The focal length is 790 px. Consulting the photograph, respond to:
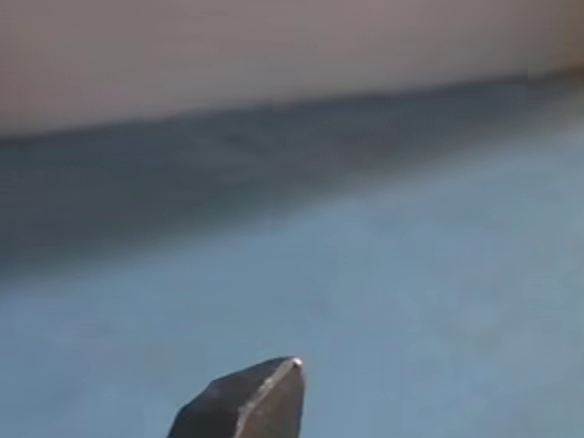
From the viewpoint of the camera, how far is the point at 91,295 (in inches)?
14.38

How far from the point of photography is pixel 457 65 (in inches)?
29.96

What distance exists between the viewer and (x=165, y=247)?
0.409 metres

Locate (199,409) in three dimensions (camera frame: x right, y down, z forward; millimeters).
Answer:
(-9, 20, 82)

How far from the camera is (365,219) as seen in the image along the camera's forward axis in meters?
0.438

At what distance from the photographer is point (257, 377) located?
0.091 metres

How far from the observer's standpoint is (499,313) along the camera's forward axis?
0.344 m

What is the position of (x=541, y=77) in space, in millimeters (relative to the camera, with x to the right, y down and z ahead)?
(243, -139, 762)

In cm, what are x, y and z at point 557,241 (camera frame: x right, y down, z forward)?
(14.3, 1.1, 41.2)

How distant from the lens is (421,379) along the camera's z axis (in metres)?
0.300

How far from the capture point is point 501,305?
352 millimetres

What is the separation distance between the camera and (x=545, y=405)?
285 mm
